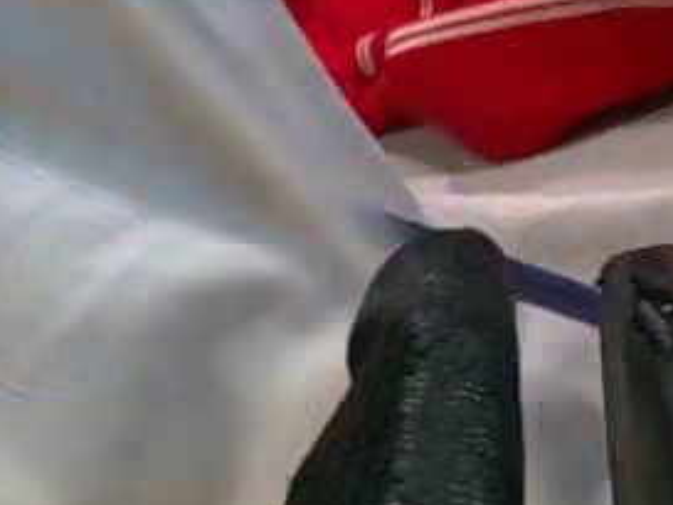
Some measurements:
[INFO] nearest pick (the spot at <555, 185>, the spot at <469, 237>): The spot at <469, 237>
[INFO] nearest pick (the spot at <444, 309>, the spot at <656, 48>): The spot at <444, 309>
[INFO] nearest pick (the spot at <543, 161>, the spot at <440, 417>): The spot at <440, 417>
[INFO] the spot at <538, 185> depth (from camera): 13.5 inches
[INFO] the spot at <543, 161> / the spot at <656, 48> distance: 2.2 inches
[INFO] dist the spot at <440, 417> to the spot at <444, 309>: 0.5 inches
